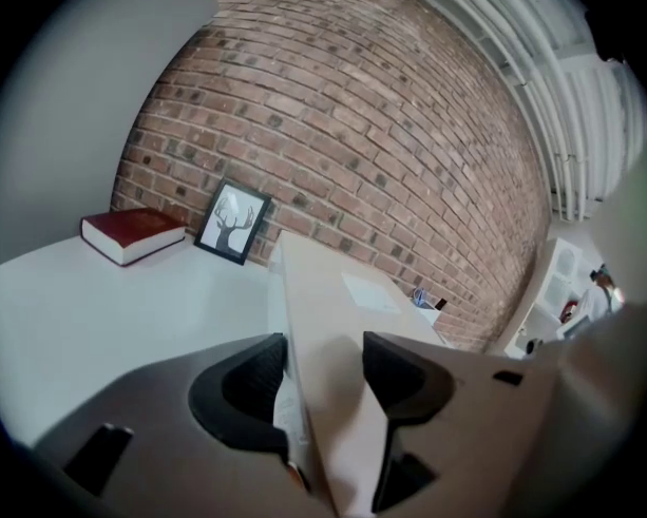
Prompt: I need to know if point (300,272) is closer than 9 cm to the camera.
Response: no

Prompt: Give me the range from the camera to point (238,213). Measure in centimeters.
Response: around 40.0 cm

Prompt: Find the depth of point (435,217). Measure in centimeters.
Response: around 54.4 cm

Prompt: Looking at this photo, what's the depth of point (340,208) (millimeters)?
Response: around 473 mm

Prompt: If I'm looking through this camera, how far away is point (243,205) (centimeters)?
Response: around 40.1 cm

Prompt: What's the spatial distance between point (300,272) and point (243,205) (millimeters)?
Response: around 375 mm

